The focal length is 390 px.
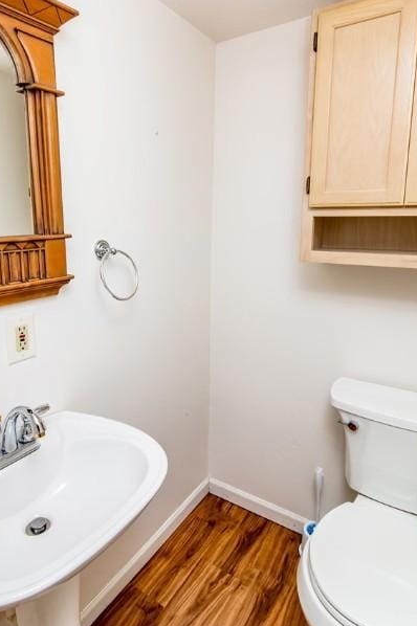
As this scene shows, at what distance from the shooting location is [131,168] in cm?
139

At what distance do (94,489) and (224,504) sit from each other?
1230mm

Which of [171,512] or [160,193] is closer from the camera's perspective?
[160,193]

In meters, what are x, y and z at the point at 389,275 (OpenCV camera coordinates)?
(0.69, -0.15, 1.52)

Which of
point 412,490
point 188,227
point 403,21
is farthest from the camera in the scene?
point 188,227

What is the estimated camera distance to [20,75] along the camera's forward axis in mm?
961

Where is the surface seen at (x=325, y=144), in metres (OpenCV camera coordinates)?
(0.40, -0.58, 1.31)

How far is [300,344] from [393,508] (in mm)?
681

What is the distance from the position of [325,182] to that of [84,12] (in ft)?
3.11

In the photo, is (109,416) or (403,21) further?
(109,416)

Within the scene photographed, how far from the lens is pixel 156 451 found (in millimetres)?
1082

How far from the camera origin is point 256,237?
1.81m

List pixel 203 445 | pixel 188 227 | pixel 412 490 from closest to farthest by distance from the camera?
pixel 412 490, pixel 188 227, pixel 203 445

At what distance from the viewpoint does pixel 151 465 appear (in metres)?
1.03

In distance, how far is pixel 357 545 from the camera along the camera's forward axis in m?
1.30

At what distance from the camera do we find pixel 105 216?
132 centimetres

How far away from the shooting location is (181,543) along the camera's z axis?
1894 millimetres

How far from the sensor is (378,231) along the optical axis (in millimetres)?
1516

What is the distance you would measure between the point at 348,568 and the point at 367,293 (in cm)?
93

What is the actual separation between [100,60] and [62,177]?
0.43 metres

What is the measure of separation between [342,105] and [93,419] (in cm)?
130

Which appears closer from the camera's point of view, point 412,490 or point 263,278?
point 412,490

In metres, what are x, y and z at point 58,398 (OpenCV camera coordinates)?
(-0.48, 0.27, 1.25)
